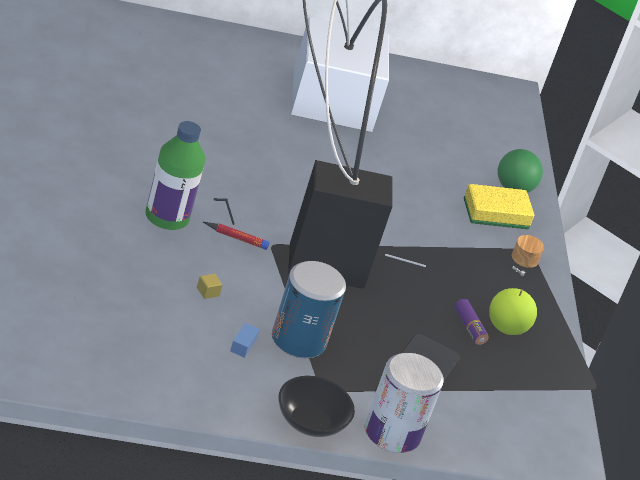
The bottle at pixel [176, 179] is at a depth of 2.8 meters.
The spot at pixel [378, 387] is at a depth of 2.6 meters.
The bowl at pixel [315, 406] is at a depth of 2.6 meters.
